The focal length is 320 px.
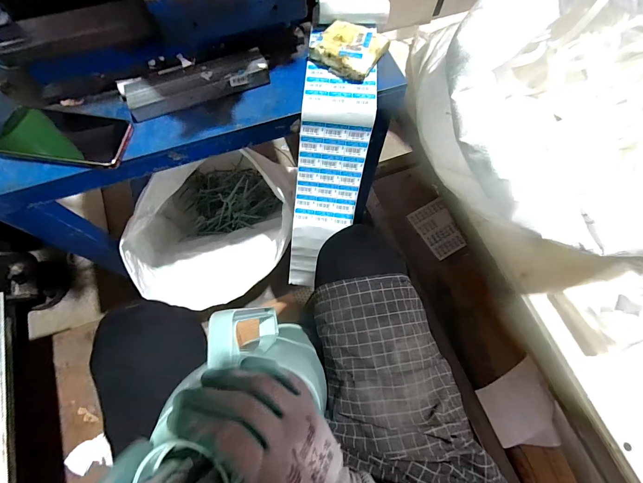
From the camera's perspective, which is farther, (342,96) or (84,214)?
(84,214)

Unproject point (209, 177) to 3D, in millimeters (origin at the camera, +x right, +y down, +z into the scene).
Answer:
(-404, -233, 1143)

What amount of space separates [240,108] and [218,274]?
441mm

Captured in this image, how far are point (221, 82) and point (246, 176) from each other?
1.958 feet

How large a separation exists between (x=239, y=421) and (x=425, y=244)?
3.330ft

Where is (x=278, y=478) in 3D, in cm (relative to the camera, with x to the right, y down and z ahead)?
(-2.7, 14.9, 19.9)

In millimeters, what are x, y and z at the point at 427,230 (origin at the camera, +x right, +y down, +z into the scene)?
(385, -40, 1151)

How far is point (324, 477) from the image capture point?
0.738ft

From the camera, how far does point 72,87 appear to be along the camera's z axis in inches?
18.43

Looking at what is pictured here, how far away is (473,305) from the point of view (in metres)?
0.843

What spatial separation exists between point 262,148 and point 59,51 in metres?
0.847

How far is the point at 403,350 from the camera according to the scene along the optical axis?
383mm

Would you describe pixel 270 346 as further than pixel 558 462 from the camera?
No

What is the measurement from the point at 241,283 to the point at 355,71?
514 mm

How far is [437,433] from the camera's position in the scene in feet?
1.137

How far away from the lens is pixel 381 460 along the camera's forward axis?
359mm

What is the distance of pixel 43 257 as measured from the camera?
105.8cm

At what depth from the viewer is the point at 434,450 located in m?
0.358

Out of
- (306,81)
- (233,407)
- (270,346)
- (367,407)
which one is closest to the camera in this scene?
(233,407)

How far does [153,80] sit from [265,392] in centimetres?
45.3

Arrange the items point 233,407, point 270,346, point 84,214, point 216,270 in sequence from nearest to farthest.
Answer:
point 233,407 → point 270,346 → point 216,270 → point 84,214

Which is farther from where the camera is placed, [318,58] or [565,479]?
[565,479]

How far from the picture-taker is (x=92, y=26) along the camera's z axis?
0.447m
